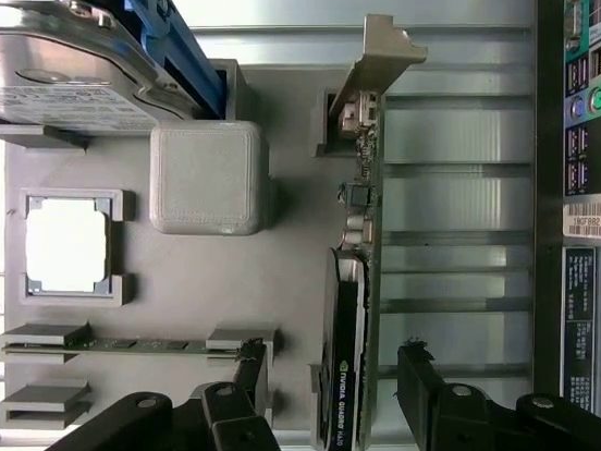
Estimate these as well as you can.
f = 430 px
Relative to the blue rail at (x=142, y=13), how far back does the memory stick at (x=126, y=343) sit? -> about 132 millimeters
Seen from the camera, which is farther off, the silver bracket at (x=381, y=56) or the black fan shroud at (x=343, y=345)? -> the black fan shroud
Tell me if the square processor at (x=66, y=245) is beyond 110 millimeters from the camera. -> yes
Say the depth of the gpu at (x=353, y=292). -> about 170 millimeters
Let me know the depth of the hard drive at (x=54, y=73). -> about 136 millimeters
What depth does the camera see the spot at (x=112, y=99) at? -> about 164 millimeters
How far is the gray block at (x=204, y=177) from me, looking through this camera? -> about 106 millimeters
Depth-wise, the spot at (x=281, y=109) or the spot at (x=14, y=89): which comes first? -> the spot at (x=14, y=89)
